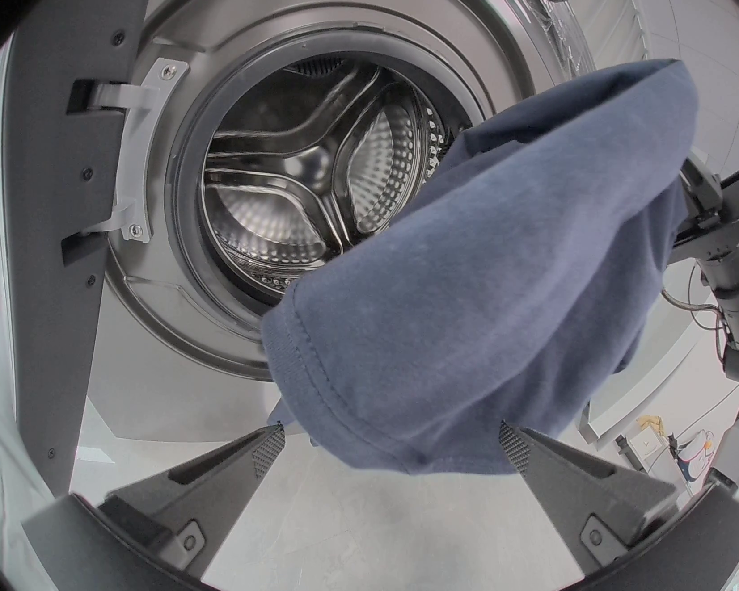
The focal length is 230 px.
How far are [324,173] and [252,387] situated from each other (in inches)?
16.38

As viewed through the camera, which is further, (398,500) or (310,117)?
(398,500)

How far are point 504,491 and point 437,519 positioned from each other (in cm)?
33.4

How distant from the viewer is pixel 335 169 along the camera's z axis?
44.7 centimetres

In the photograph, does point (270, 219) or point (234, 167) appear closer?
point (234, 167)

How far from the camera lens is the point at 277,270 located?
1.732 feet

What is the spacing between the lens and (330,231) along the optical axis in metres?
0.544

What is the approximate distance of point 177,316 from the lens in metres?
0.201

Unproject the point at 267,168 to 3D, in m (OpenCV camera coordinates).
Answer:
(-0.197, -0.243, 0.397)

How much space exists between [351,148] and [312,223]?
184 millimetres

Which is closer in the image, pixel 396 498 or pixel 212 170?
pixel 212 170

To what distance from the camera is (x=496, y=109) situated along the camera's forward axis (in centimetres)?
19.0

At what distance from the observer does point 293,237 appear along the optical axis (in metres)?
0.524

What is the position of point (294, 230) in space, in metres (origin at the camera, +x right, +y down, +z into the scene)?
(-0.172, -0.149, 0.515)

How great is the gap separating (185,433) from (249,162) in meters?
0.505

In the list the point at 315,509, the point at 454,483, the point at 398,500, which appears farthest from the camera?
the point at 454,483

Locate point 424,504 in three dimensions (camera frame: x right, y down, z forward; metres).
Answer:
(0.130, 0.522, 0.437)

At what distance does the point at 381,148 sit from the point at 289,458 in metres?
0.698

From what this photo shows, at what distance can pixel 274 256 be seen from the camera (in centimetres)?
52.0

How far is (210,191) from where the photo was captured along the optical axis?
0.387 metres

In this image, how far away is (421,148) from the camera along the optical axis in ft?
1.504

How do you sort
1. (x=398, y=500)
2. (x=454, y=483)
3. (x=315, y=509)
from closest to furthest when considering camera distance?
(x=315, y=509) < (x=398, y=500) < (x=454, y=483)

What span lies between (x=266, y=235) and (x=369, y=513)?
2.131 feet
